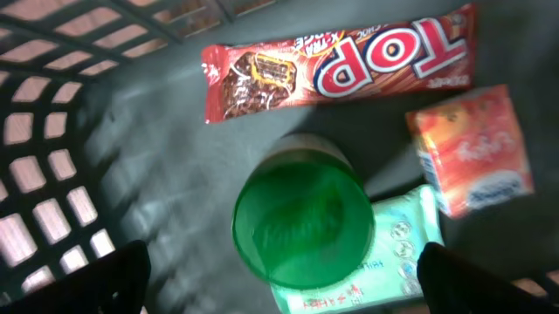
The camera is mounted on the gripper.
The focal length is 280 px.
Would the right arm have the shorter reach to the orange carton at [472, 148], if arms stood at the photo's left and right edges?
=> Yes.
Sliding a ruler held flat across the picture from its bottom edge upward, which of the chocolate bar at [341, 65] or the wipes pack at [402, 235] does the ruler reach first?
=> The wipes pack.
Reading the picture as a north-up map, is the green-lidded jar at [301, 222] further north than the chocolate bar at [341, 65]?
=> No.
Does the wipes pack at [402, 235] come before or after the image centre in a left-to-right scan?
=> After.
